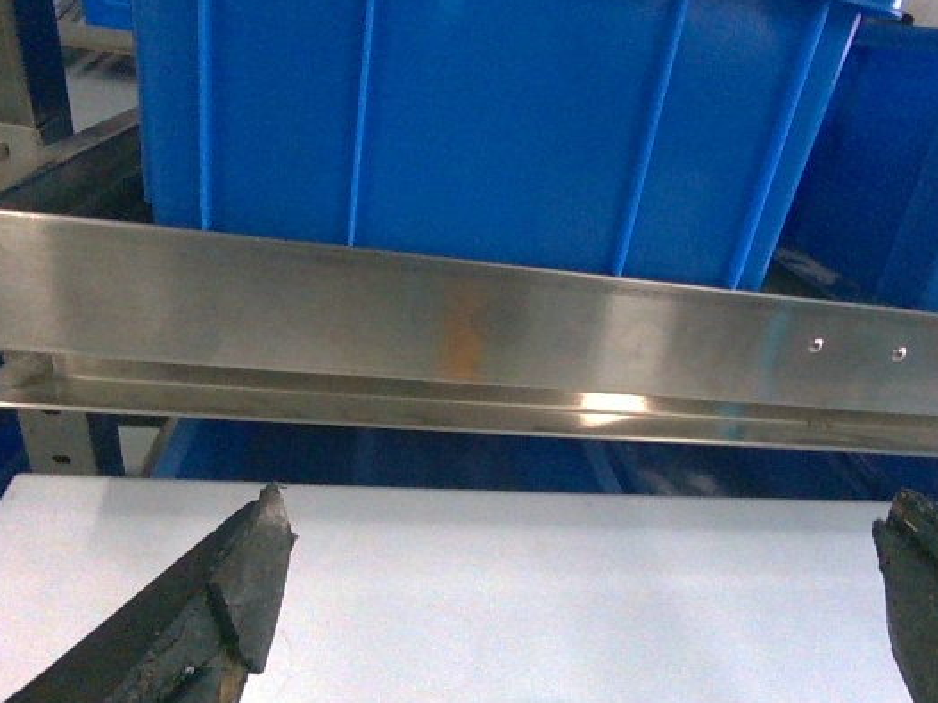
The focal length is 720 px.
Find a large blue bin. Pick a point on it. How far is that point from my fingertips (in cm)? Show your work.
Where the fingertips would meet: pixel (579, 528), depth ~ 10.0 cm
Large blue bin: pixel (566, 95), depth ~ 32.2 cm
Forward = object depth - fingertip depth = 32.2 - 10.0 = 22.2 cm
Right of the fingertips ~ 1.3 cm
Down from the fingertips ~ -14.5 cm
Distance = sqrt(forward**2 + right**2 + down**2) = sqrt(22.2**2 + 1.3**2 + (-14.5)**2) = 26.5 cm
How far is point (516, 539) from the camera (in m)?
0.45
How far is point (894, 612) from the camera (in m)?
0.10
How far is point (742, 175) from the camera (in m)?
0.35
